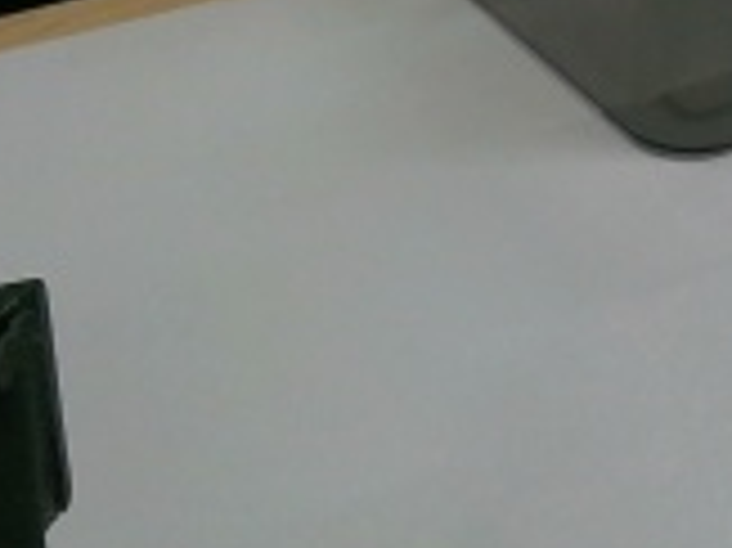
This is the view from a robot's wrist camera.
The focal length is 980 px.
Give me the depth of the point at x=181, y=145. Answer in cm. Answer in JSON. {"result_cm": 32.1}
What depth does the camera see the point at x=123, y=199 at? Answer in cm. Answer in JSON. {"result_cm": 30.1}
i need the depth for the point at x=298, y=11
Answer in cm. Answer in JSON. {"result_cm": 39.5}
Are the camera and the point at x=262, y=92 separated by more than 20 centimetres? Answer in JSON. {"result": true}
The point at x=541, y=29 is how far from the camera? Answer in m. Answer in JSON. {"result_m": 0.324}
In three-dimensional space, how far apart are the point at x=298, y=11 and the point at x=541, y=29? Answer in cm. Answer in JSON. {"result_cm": 11.3}
